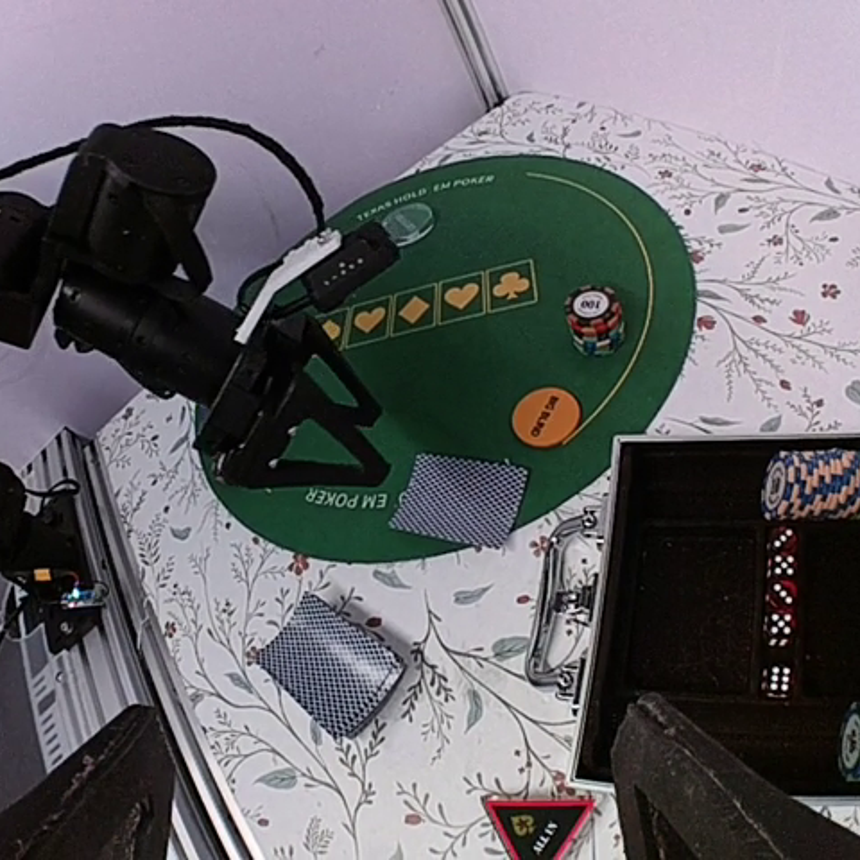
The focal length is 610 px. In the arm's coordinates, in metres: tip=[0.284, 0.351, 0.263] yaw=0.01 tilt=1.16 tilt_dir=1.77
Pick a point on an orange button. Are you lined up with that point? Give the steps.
Orange button: at (547, 416)
Going straight down, the gripper lands at: (585, 795)
Error right in the image ≈ 0.015 m, ignoring height (the point only appears left of the landing spot because of the viewpoint)
Error up in the image ≈ 0.249 m
Image right, in the arm's axes = (cos(yaw), sin(yaw)) = (cos(0.01), sin(0.01)) = (1.000, 0.010)
Image up, in the arm's axes = (-sin(yaw), cos(yaw)) = (-0.010, 1.000)
Move = error right × image right + error up × image up = 0.015 × (1.000, 0.010) + 0.249 × (-0.010, 1.000) = (0.013, 0.249) m
Target = tip + move = (0.284, 0.351) + (0.013, 0.249) = (0.297, 0.600) m
Length of the move = √(0.013² + 0.249²) = 0.249 m
Lined up (within 0.02 m)? 0.249 ≥ 0.02, so no
